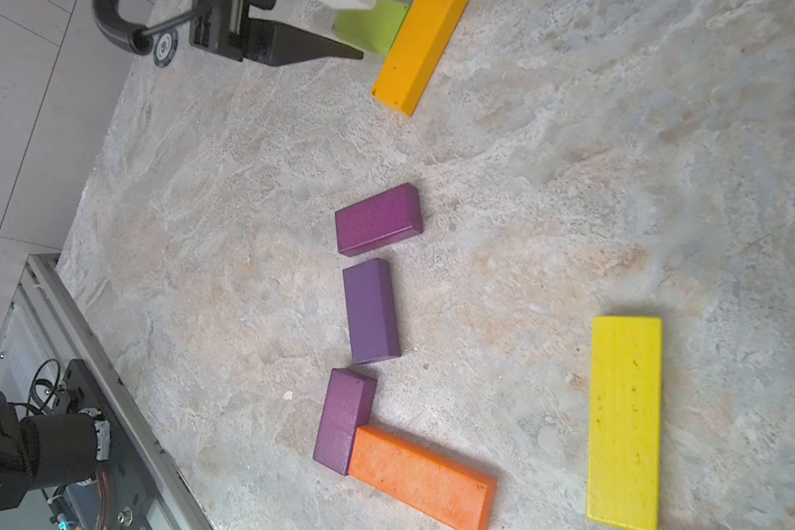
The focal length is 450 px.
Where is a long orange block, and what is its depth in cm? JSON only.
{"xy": [421, 477], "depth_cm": 26.4}
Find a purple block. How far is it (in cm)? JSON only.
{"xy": [385, 219], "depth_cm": 30.0}
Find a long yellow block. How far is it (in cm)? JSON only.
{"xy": [623, 337], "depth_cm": 21.6}
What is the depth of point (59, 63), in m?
0.55
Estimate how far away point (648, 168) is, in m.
0.23
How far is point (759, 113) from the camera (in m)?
0.21
